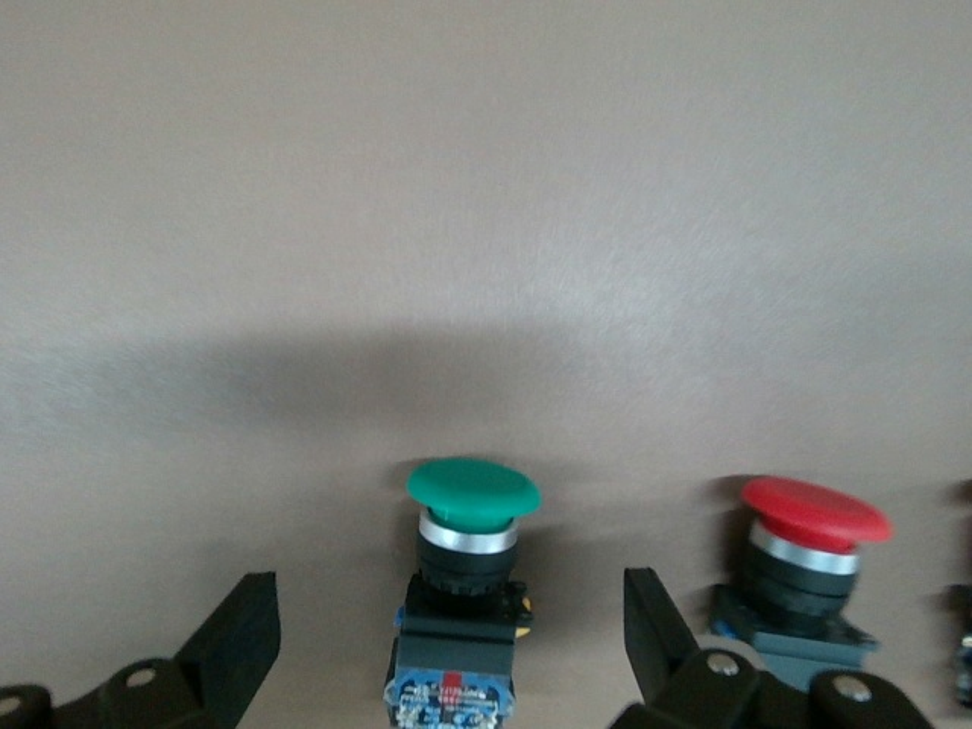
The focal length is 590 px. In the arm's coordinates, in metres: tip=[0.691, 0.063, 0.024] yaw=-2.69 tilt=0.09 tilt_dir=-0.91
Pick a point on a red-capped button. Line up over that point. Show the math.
Red-capped button: pixel (813, 517)
Where the gripper would land: (450, 580)
Offset right in the image ≈ 0.099 m
Offset up in the image ≈ 0.019 m
Image right, in the arm's axes = (cos(yaw), sin(yaw)) = (cos(-2.69), sin(-2.69)) = (-0.900, -0.436)
Image up, in the arm's axes = (-sin(yaw), cos(yaw)) = (0.436, -0.900)
Move = offset right × image right + offset up × image up = 0.099 × (-0.900, -0.436) + 0.019 × (0.436, -0.900) = (-0.081, -0.060) m
Target = tip + move = (0.691, 0.063) + (-0.081, -0.060) = (0.610, 0.003) m
Length of the move = √((-0.081)² + (-0.060)²) = 0.101 m
Already lined up (within 0.02 m)? 0.101 ≥ 0.02, so no
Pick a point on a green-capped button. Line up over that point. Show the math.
Green-capped button: pixel (473, 489)
Where the gripper would land: (450, 580)
Offset right in the image ≈ 0.006 m
Offset up in the image ≈ 0.026 m
Image right, in the arm's axes = (cos(yaw), sin(yaw)) = (cos(-2.69), sin(-2.69)) = (-0.900, -0.436)
Image up, in the arm's axes = (-sin(yaw), cos(yaw)) = (0.436, -0.900)
Move = offset right × image right + offset up × image up = 0.006 × (-0.900, -0.436) + 0.026 × (0.436, -0.900) = (0.006, -0.026) m
Target = tip + move = (0.691, 0.063) + (0.006, -0.026) = (0.697, 0.037) m
Length of the move = √(0.006² + (-0.026)²) = 0.027 m
Already lined up (within 0.02 m)? 0.027 ≥ 0.02, so no
